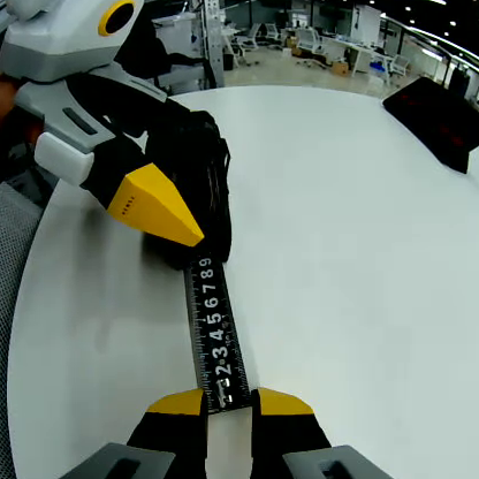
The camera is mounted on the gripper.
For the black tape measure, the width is 2.3cm.
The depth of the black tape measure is 11.3cm.
